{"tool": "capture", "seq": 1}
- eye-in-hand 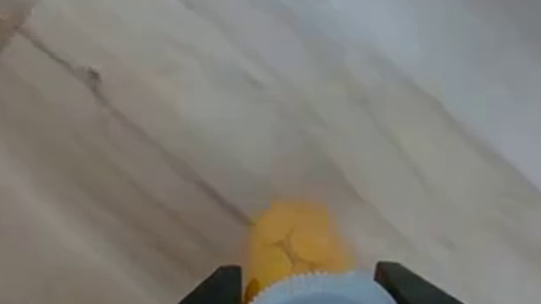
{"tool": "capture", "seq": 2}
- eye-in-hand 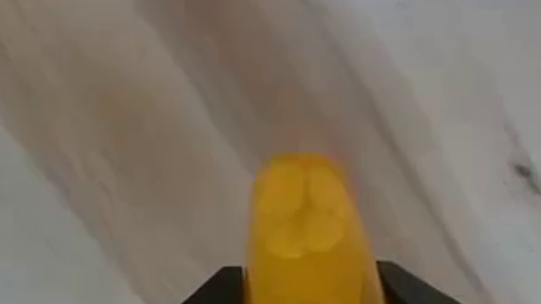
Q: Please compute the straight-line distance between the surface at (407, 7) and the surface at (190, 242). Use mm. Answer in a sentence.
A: The surface at (190, 242) lies at a distance from the surface at (407, 7) of about 85 mm.
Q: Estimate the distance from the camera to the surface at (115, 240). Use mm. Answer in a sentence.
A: The estimated depth of the surface at (115, 240) from the camera is 163 mm.
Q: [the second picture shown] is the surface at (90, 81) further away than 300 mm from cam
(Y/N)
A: N.
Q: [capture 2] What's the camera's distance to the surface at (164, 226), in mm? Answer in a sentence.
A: The estimated depth of the surface at (164, 226) from the camera is 163 mm.
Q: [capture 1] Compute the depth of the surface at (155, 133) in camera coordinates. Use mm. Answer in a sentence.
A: Along the camera's viewing axis, the surface at (155, 133) is 155 mm out.
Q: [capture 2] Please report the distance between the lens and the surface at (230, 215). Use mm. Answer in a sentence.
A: The range from the camera to the surface at (230, 215) is 163 mm.
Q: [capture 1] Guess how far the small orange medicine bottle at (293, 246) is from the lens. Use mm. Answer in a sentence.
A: The camera is separated from the small orange medicine bottle at (293, 246) by 114 mm.
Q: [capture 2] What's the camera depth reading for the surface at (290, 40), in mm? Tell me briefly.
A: The surface at (290, 40) is at a depth of 154 mm.
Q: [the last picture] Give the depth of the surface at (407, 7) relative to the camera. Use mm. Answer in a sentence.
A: Relative to the camera, the surface at (407, 7) sits at a depth of 154 mm.
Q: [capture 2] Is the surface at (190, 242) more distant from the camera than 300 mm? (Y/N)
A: N.
